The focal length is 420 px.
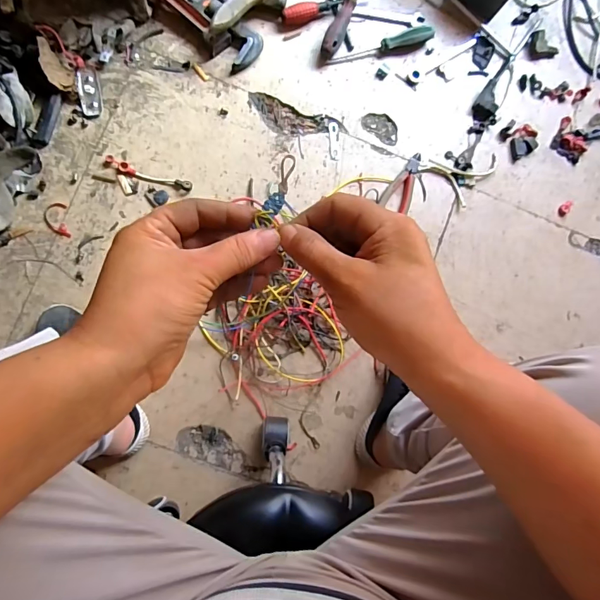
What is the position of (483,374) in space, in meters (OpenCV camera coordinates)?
(0.093, 0.038, 0.221)

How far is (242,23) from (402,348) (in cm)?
72.4

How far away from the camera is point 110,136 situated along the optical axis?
26.38 inches

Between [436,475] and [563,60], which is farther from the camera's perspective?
[563,60]

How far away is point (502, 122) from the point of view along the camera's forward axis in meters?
0.768

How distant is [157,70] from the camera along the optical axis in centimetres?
68.8

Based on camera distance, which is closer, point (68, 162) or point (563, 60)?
point (68, 162)

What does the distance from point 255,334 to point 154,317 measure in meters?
0.468

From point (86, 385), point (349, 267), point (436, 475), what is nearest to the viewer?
point (86, 385)

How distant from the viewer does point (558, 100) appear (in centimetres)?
79.0

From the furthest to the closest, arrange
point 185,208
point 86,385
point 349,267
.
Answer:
point 185,208
point 349,267
point 86,385

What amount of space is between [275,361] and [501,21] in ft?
2.437

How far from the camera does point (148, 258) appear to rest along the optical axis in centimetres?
21.9

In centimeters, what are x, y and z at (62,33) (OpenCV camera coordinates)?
(-38.1, -42.6, 64.7)

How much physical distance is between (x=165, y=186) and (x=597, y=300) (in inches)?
30.98

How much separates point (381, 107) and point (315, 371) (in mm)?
475

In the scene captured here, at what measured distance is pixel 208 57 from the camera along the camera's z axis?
0.704 metres

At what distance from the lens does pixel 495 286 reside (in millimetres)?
748

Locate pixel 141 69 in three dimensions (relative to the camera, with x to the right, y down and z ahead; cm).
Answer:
(-26.7, -38.5, 68.4)

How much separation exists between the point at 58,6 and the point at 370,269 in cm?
75.9

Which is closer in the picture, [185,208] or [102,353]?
[102,353]

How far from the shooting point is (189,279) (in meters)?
0.218

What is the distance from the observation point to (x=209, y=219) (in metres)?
0.258
